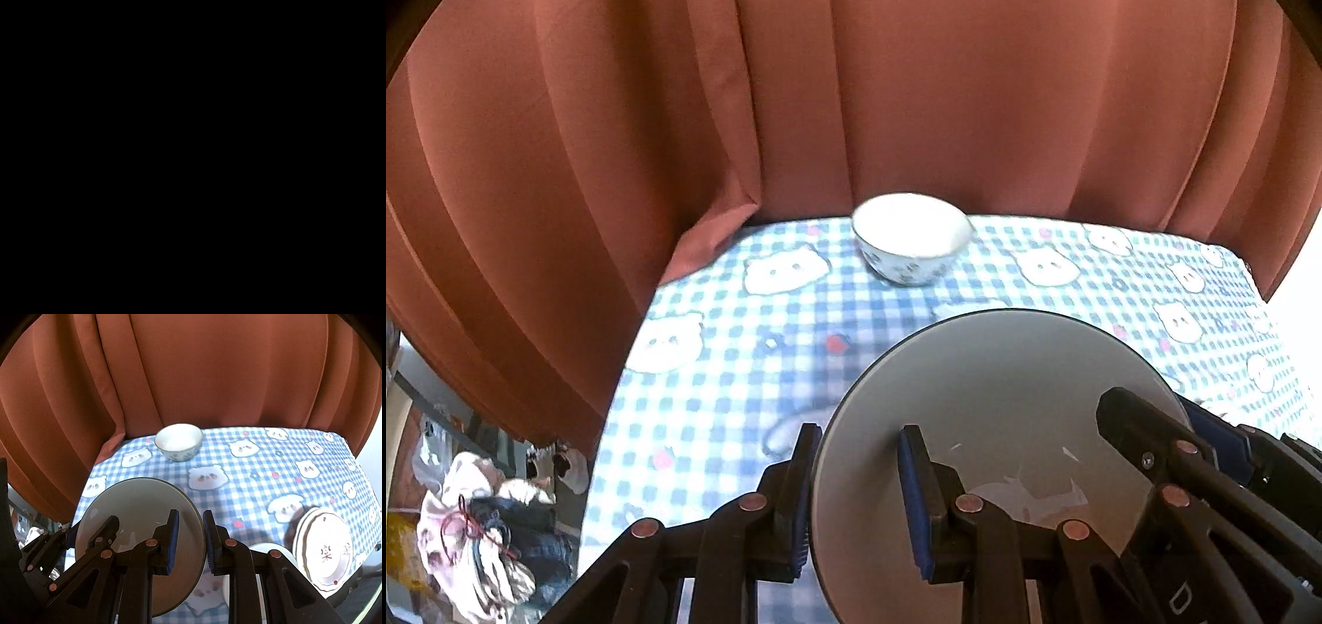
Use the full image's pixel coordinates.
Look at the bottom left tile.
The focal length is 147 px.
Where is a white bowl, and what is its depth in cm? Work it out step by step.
Position in the image: (178, 442)
Endpoints: (154, 442), (202, 442)
Size in pixels = 202 - 154 = 48 px
True size: about 12.2 cm
Depth = focal length * true size / size in pixels = 147 * 12.2 / 48 = 37.4 cm
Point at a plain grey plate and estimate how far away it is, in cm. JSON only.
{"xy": [134, 519], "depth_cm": 13.6}
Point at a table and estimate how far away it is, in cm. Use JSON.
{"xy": [275, 466], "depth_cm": 37.2}
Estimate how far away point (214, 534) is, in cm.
8.4
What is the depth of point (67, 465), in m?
0.451
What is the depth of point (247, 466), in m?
0.380
